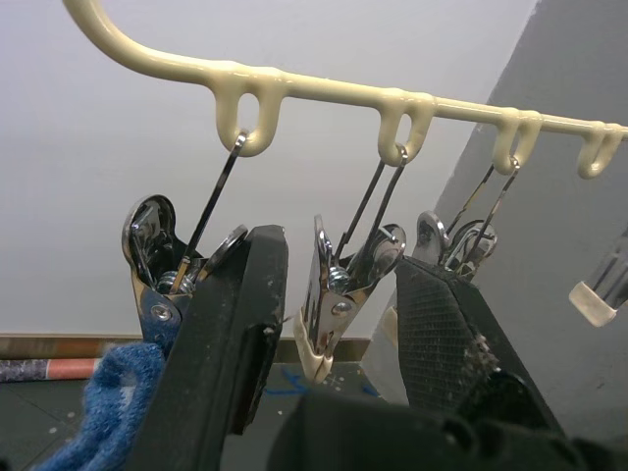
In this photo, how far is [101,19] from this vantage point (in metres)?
0.076

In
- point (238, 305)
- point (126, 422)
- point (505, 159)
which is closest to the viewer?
point (238, 305)

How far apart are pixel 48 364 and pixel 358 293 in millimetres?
1032

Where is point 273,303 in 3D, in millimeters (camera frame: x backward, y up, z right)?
(-71, -12, -7)

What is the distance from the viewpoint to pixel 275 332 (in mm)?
69

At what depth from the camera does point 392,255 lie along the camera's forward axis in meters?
0.111

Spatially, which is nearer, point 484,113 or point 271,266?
point 271,266

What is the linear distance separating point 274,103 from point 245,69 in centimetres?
1.1

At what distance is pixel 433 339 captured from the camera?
0.078 metres

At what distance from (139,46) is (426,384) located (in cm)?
9.3

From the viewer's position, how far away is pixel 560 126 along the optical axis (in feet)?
0.486

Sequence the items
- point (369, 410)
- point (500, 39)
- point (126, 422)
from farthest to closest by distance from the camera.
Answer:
1. point (500, 39)
2. point (126, 422)
3. point (369, 410)

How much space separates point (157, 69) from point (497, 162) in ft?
0.421

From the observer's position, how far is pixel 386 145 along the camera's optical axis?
0.115m

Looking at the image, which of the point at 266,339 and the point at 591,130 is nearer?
the point at 266,339

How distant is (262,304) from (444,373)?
0.036 metres

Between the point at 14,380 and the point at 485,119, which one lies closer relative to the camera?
the point at 485,119

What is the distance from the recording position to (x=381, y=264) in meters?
0.114

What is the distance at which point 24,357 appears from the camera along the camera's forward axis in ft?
2.859

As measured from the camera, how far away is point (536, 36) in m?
0.794

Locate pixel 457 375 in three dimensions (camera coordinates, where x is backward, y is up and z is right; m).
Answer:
(-0.068, -0.025, 0.026)

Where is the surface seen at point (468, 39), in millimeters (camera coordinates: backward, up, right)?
(-810, 415, 328)

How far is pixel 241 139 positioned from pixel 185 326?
0.167ft
